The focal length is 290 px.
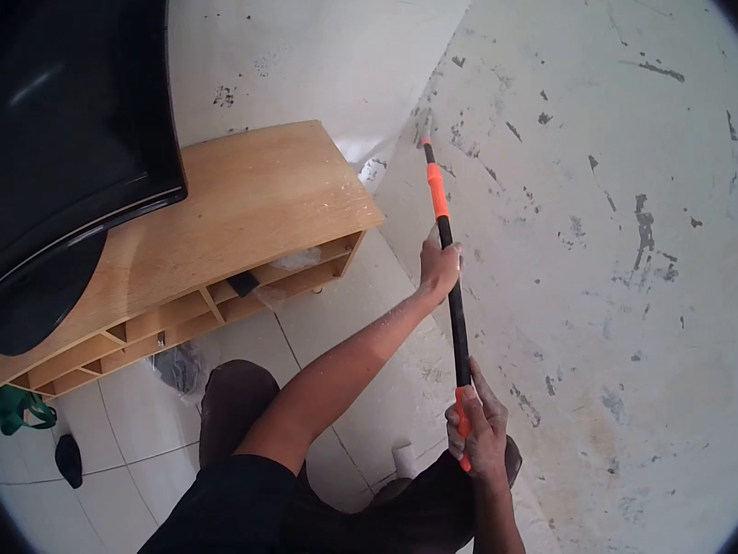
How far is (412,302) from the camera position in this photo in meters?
0.392

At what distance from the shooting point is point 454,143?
0.591 m

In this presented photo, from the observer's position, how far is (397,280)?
91.2 centimetres

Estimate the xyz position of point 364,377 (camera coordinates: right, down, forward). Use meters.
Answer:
(-0.006, 0.126, 0.340)

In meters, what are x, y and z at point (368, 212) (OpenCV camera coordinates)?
(-0.001, -0.109, 0.473)

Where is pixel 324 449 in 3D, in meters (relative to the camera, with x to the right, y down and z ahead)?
(-0.115, 0.432, 0.613)

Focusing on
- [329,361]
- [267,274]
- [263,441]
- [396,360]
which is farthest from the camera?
[396,360]

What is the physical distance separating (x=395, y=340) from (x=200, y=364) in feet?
1.511

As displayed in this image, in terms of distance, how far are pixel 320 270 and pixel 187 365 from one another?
1.295ft

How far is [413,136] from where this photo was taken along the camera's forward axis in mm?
691

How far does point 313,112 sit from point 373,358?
0.524 meters

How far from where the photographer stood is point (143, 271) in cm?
31.8

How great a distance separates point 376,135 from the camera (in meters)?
0.686

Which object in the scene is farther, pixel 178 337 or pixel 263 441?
pixel 178 337

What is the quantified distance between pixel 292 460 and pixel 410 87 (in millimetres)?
749

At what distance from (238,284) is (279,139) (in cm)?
29.1

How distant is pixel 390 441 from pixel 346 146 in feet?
2.559

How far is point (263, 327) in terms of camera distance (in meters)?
0.692

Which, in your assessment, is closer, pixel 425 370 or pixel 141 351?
pixel 141 351

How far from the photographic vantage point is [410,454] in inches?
25.55

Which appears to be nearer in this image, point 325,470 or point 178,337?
point 178,337

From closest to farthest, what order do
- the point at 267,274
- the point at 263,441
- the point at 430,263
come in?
the point at 263,441 → the point at 430,263 → the point at 267,274

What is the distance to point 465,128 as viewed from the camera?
55.0cm
